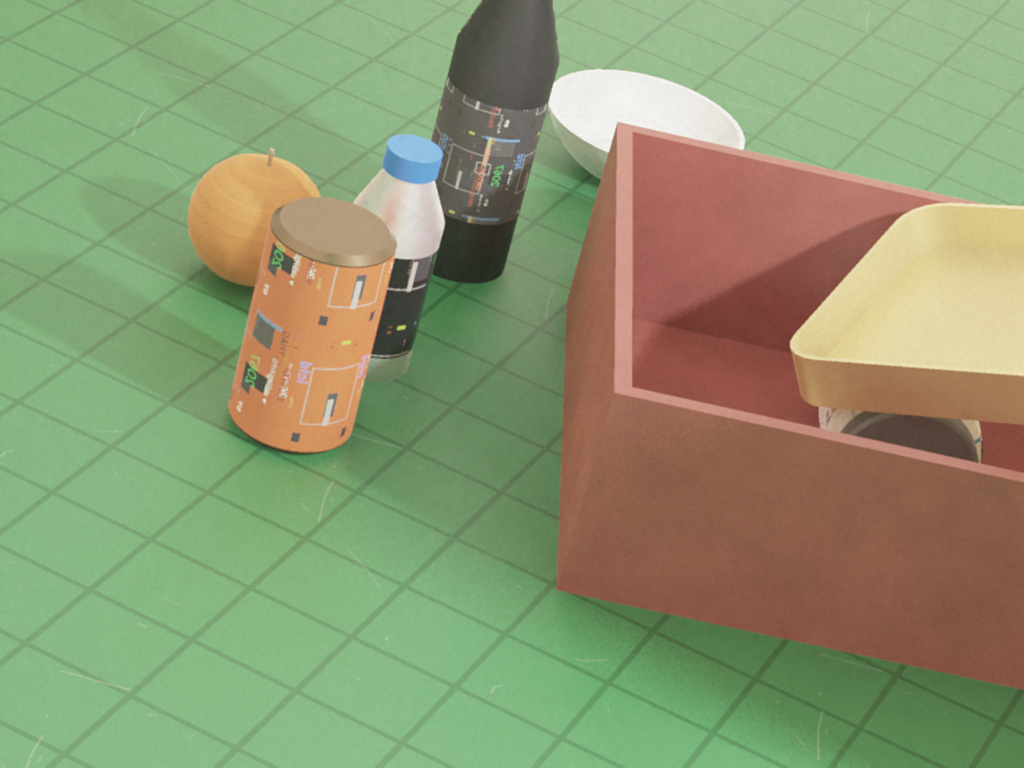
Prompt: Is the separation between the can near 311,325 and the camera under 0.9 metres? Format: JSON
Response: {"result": false}

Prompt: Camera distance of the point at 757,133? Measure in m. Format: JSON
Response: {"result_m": 2.20}

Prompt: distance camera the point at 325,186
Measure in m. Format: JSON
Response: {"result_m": 2.00}

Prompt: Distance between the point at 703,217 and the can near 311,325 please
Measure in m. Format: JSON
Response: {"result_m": 0.31}

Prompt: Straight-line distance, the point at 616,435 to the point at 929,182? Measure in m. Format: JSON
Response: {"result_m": 0.62}

